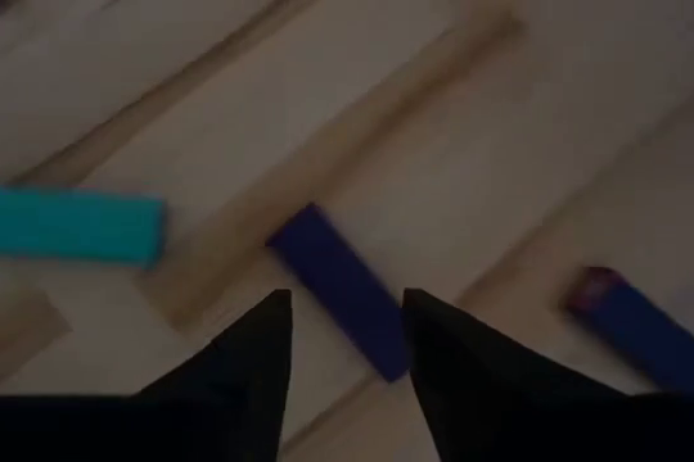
Operator: With only leftward moves allowed in the camera's view, which of the purple block @ <345, 289> or the cyan block @ <49, 222> should be moved to close the gap between them?
Robot: the purple block
Operator: Which half of the photo would a careless crop have to discard to lose the cyan block @ <49, 222>, right or left?
Robot: left
